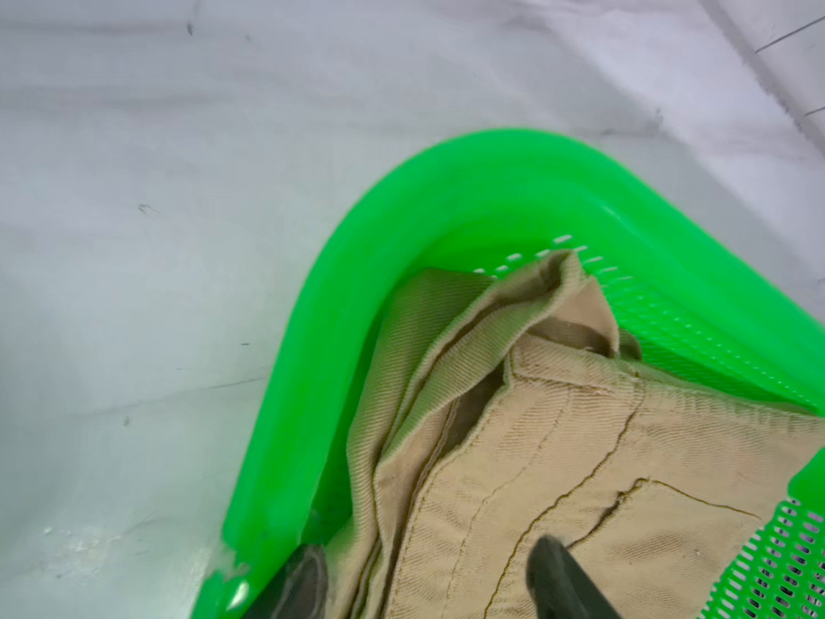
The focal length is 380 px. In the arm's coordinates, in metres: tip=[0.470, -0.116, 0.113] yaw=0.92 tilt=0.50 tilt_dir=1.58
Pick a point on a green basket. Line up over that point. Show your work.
Green basket: at (692, 317)
Where the gripper would land: (352, 455)
Gap right in the picture ≈ 0.142 m
Gap up in the picture ≈ 0.046 m
Picture right, in the arm's axes = (cos(yaw), sin(yaw)) = (cos(0.92), sin(0.92)) = (0.606, 0.796)
Picture up, in the arm's axes = (-sin(yaw), cos(yaw)) = (-0.796, 0.606)
Move = gap right × picture right + gap up × picture up = 0.142 × (0.606, 0.796) + 0.046 × (-0.796, 0.606) = (0.049, 0.141) m
New position = tip + move = (0.470, -0.116) + (0.049, 0.141) = (0.519, 0.025) m
Length of the move = √(0.049² + 0.141²) = 0.149 m
Lined up before moving (within 0.02 m)? 0.149 ≥ 0.02, so no
